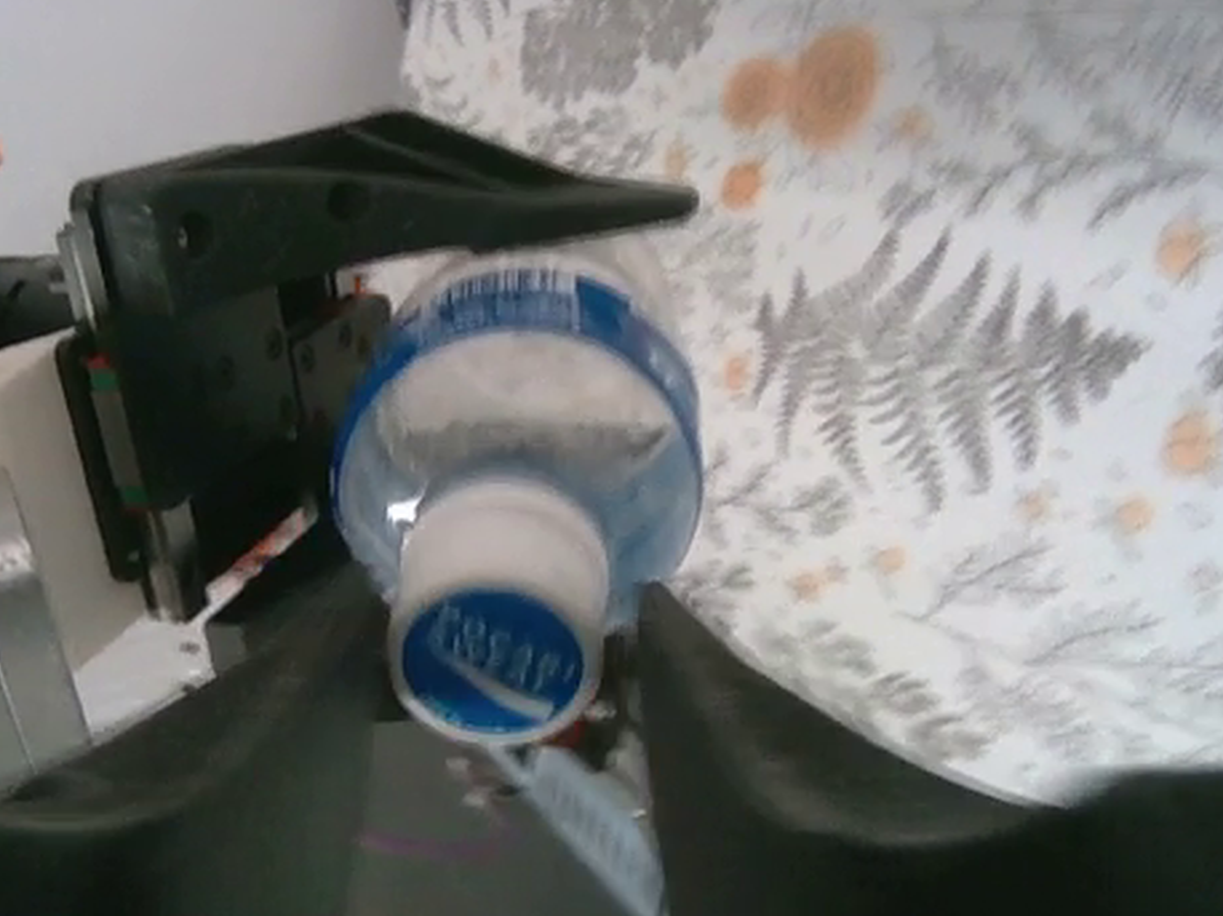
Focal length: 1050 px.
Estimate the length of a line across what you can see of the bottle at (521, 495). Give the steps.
Actual span: about 6.3 cm
Edges: (338, 518), (701, 474)
Apparent span = sqrt((701 - 338)^2 + (518 - 474)^2) = 366 px
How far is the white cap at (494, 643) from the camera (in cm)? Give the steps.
Actual span: about 3.6 cm
Edges: (483, 743), (515, 478)
Apparent span = sqrt((515 - 483)^2 + (743 - 478)^2) = 267 px
Distance = focal length * actual span / apparent span = 1050 * 3.6 / 267 = 14.2 cm
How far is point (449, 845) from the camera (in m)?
0.645
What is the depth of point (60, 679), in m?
0.154
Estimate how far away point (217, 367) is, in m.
0.206
